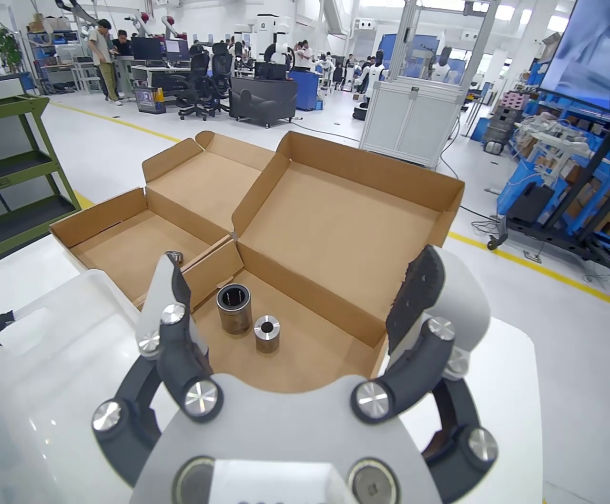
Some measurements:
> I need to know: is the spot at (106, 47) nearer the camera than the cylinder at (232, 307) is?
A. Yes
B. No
B. No
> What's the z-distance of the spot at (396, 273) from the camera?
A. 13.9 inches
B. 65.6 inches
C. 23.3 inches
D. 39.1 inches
A. 13.9 inches
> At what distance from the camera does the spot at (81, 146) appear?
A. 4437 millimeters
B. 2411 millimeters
B. 2411 millimeters
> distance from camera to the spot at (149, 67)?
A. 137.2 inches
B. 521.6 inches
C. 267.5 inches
A. 137.2 inches
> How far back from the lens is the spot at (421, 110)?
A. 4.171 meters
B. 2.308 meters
B. 2.308 meters
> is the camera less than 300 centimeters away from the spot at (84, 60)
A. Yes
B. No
B. No
